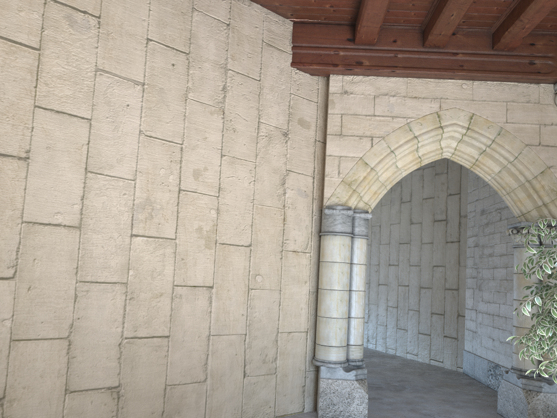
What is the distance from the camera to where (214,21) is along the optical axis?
3648 millimetres

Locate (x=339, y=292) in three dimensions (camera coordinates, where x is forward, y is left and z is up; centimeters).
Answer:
(402, -51, -50)

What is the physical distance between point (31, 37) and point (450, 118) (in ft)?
10.7

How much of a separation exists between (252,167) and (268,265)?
80 centimetres

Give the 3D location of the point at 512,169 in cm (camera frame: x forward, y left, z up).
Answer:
(420, -204, 54)

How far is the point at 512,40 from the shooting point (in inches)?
154

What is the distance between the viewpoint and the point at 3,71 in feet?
8.93

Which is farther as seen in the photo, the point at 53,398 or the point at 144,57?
the point at 144,57

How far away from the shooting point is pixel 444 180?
278 inches

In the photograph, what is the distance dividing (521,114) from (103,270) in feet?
11.9

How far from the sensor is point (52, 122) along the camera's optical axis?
113 inches

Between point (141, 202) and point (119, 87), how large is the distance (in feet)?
2.49

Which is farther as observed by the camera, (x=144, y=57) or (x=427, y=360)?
(x=427, y=360)

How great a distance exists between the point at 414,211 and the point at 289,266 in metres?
4.11

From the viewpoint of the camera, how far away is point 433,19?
383 centimetres

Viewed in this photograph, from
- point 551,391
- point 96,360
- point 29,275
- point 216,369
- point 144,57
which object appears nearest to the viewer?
point 29,275

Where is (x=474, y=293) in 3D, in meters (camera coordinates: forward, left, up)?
(6.23, -2.53, -0.80)

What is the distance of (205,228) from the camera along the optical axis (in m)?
3.54

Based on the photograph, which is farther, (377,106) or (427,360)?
(427,360)

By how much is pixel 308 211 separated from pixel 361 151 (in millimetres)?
701

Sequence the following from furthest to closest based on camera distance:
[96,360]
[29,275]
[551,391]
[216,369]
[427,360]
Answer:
[427,360], [551,391], [216,369], [96,360], [29,275]

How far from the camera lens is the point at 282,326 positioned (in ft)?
13.1

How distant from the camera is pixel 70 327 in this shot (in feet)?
9.54
